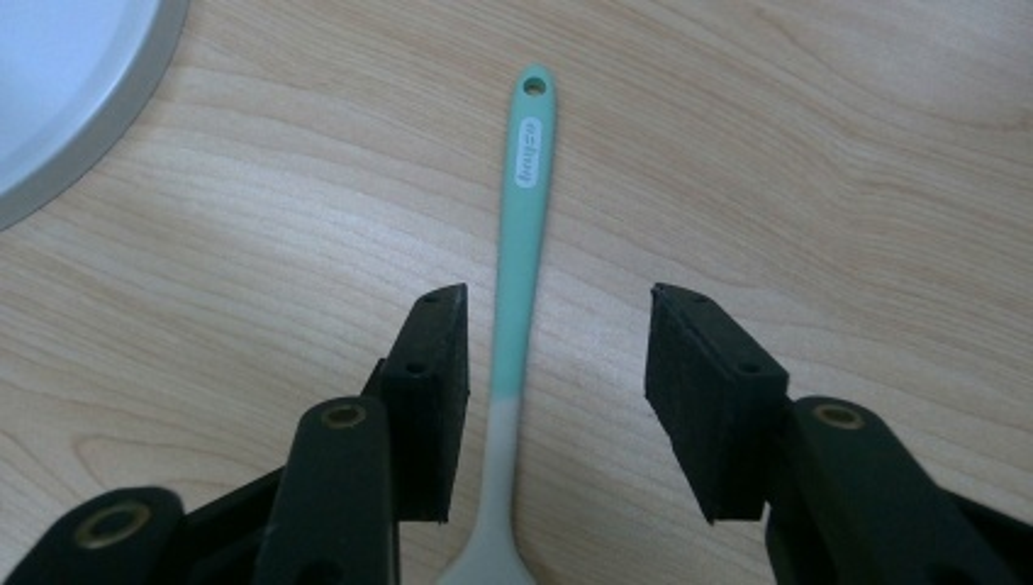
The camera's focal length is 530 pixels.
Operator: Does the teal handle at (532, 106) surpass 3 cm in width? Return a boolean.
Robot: false
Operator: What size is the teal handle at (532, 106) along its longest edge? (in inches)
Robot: My estimate is 4.2 in.
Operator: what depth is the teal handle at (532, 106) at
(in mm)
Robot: Roughly 171 mm from the viewpoint.
